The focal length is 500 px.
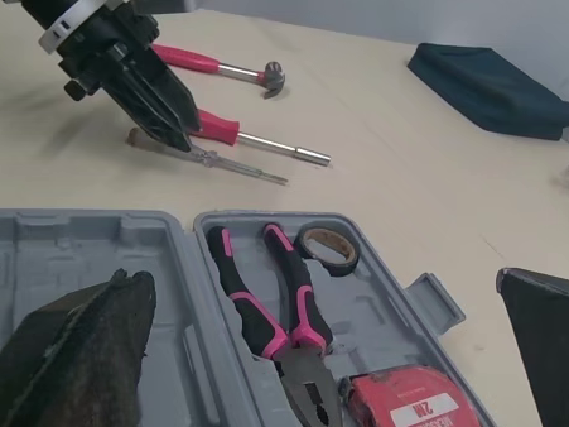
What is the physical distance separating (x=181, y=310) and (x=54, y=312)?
0.20m

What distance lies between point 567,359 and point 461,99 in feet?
2.40

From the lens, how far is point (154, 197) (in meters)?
0.36

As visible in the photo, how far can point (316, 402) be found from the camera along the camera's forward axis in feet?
0.78

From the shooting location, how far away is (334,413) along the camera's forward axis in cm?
23.1

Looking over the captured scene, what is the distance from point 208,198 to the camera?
375 millimetres

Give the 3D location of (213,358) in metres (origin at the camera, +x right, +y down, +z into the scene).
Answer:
(-0.034, 0.070, 0.238)

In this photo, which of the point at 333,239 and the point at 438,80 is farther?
the point at 438,80

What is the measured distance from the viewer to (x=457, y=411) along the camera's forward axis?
0.25 meters

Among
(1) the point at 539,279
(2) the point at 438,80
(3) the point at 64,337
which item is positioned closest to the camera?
(3) the point at 64,337

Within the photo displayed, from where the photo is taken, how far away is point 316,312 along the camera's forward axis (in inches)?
10.99

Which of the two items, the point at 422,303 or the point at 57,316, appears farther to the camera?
the point at 422,303

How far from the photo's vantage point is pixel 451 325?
0.988 ft

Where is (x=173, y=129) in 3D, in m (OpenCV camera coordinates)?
(-0.084, -0.062, 0.379)

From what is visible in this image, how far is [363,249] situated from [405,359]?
3.73 inches

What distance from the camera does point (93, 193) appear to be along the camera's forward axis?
0.34 meters

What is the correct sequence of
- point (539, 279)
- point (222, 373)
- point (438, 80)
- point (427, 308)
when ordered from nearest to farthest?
point (539, 279) < point (222, 373) < point (427, 308) < point (438, 80)

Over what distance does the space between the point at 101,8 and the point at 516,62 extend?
72.7cm

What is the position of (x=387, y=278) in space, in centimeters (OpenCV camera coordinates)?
(7.0, 4.5, 33.9)

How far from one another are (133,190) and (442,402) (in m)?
0.24

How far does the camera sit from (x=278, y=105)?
55.9 centimetres

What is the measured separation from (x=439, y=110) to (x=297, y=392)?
58.1 centimetres

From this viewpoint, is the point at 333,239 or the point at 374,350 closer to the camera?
the point at 374,350
